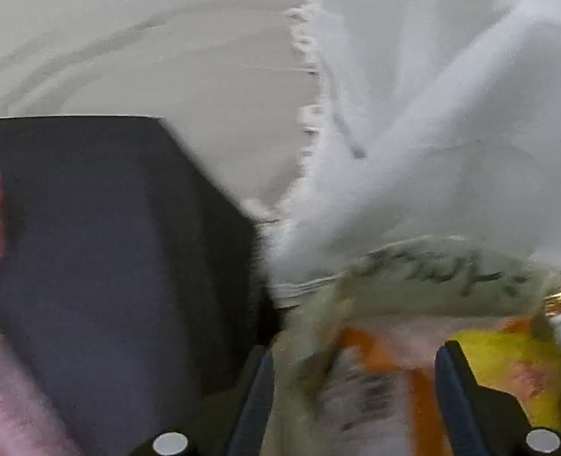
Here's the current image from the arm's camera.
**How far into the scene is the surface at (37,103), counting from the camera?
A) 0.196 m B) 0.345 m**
B

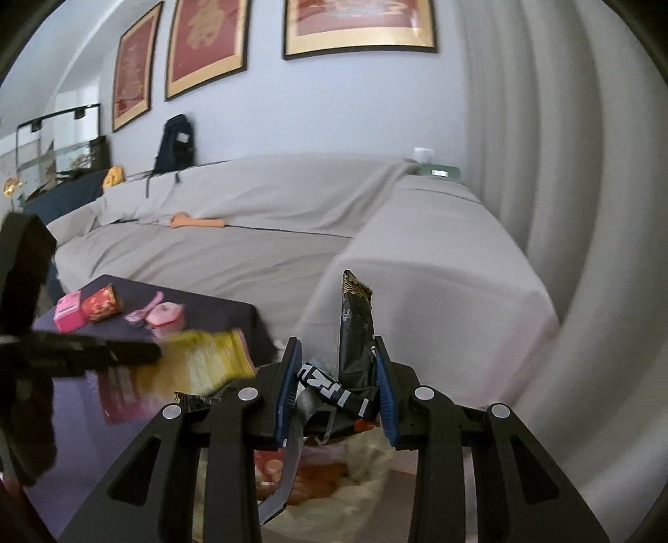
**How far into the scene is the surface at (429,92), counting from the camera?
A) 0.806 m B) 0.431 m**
A

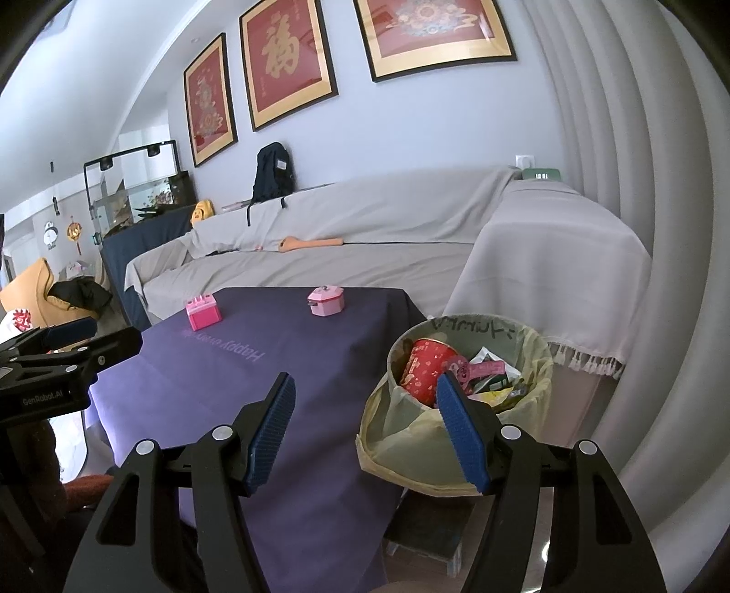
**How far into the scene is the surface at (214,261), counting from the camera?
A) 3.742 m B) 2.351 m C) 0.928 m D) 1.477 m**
D

